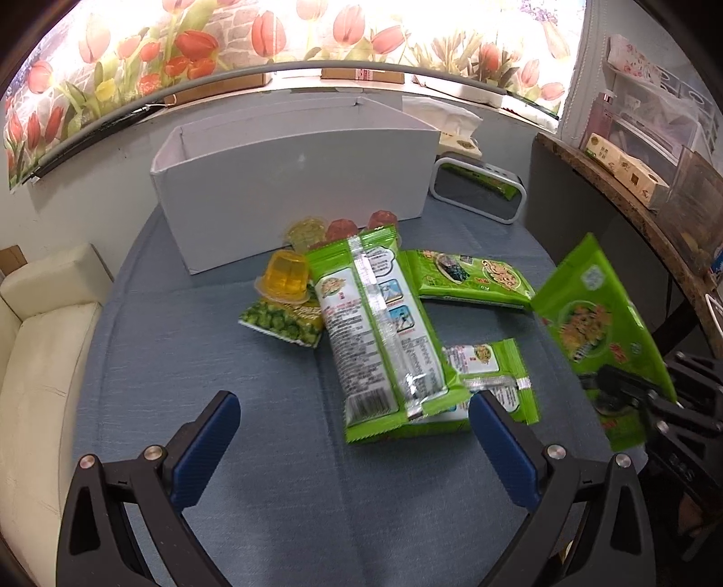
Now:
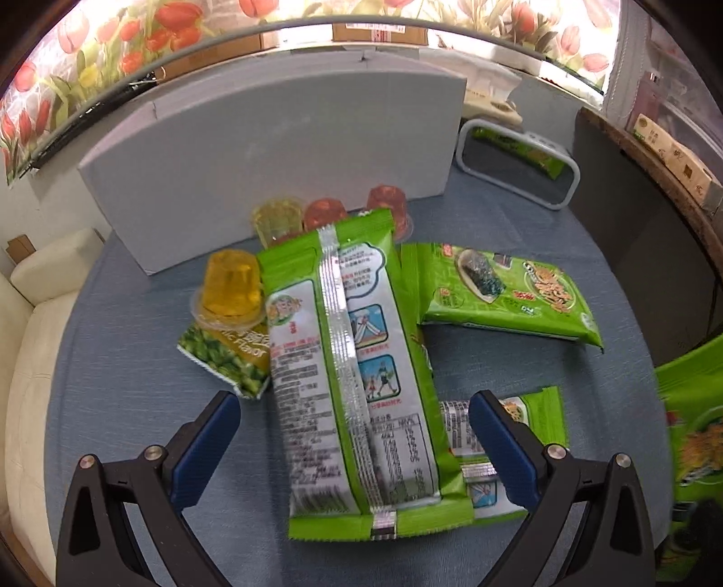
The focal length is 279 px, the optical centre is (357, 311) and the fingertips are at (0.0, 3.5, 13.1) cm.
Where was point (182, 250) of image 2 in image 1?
[225, 254]
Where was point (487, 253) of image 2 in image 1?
[455, 255]
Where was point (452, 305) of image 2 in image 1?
[435, 285]
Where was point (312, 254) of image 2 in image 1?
[344, 254]
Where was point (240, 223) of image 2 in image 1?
[276, 235]
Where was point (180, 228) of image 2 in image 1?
[229, 236]
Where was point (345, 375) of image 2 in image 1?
[381, 318]
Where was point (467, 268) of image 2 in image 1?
[442, 265]
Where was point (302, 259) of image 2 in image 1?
[339, 257]
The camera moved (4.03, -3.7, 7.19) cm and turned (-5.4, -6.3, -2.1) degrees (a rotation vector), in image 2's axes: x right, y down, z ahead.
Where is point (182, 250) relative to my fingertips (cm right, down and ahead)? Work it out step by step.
In image 1: (225, 254)
Lens distortion: too large to triangulate
Estimated depth ≈ 18.8 cm
Right of the camera ≈ -14.0 cm
Down from the camera ≈ -4.9 cm
From the fingertips = (right, down, depth) - fingertips = (-14.0, -4.9, 18.8) - (0.0, 3.5, 13.1) = (-14.0, -8.4, 5.7) cm
If I closed now, would that point be between the fingertips? no
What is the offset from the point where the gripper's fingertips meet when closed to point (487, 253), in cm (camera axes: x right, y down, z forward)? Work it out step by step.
In image 1: (455, 255)
Lens distortion: small
Corrected for the turn = (455, 255) rotated by (5.4, 6.3, 2.1) degrees = (497, 228)
Shift in y = 228 - 253 = -25 px
Pixels from centre = 228 - 311 = -83 px
Depth = (focal length * move down - pixels from centre * move ahead) / shift = (279 * (-3.7) - (-83) * 7.19) / (-25) = (-1032.3 - (-596.77)) / (-25) = -435.53 / (-25) = 17.4 cm
Right of the camera ≈ 9.0 cm
Down from the camera ≈ -4.0 cm
From the fingertips = (right, down, depth) - fingertips = (9.0, -4.0, 17.4) - (0.0, 3.5, 13.1) = (9.0, -7.5, 4.3) cm
If I closed now, would that point be between the fingertips? no
